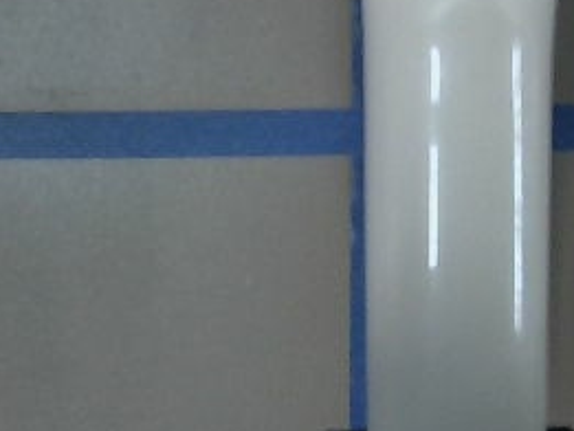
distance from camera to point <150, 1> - 18.3 cm
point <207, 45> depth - 18.7 cm
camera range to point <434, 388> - 13.2 cm
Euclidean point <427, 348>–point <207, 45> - 8.1 cm
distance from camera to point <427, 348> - 13.1 cm
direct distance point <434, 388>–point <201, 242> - 8.4 cm
